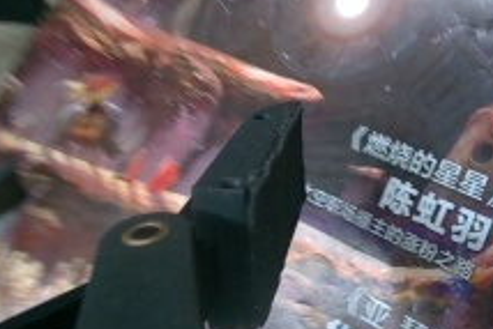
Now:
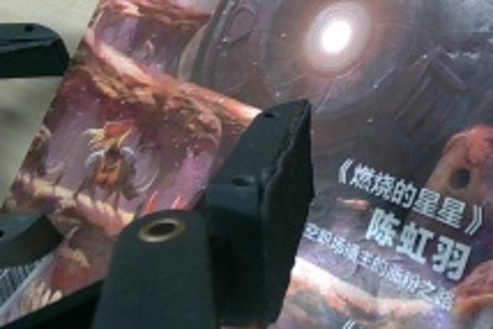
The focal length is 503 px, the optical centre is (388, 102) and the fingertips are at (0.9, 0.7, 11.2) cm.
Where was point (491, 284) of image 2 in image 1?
out of view
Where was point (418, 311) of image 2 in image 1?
[434, 281]
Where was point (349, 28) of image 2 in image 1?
out of view
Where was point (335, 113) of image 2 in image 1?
[349, 80]
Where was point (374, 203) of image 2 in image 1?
[390, 172]
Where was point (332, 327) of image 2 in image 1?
[340, 295]
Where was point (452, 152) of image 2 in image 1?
[476, 127]
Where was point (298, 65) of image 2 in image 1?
[309, 28]
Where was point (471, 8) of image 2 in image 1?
out of view
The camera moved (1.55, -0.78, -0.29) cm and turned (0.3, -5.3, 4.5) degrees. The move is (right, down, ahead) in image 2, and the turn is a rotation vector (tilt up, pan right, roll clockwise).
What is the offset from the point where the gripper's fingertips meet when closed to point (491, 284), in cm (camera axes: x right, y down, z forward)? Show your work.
Same point in image 1: out of view, so can't triangulate
Depth by eye ≈ 10.3 cm
Right of the camera = (x - centre x) · depth / focal length = (491 - 388) · 10.3 / 503 = 2.1 cm
Down from the camera = (y - centre y) · depth / focal length = (284 - 102) · 10.3 / 503 = 3.7 cm
Offset = (right, down, depth) - fingertips = (2.1, 3.7, 10.3) - (0.9, 0.7, 11.2) = (1.2, 3.0, -0.9) cm
Would closing now pinch that exact spot? no
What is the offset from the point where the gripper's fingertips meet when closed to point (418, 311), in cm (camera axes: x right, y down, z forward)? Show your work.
Same point in image 1: (434, 281)
Lens distortion: small
Corrected for the turn = (434, 281) rotated by (-0.3, 5.3, -4.5) degrees = (496, 280)
Disparity in x = 496 - 418 = 78 px
Pixels from centre = 496 - 388 = 108 px
Depth = (focal length · move right - pixels from centre · move ahead) / disparity = (503 · 1.55 - 108 · (-0.29)) / 78 = (779.65 - (-31.32)) / 78 = 810.97 / 78 = 10.4 cm
Right of the camera = (x - centre x) · depth / focal length = (418 - 388) · 10.4 / 503 = 0.6 cm
Down from the camera = (y - centre y) · depth / focal length = (311 - 102) · 10.4 / 503 = 4.3 cm
Offset = (right, down, depth) - fingertips = (0.6, 4.3, 10.4) - (0.9, 0.7, 11.2) = (-0.3, 3.6, -0.8) cm
Would closing now pinch that exact spot? no
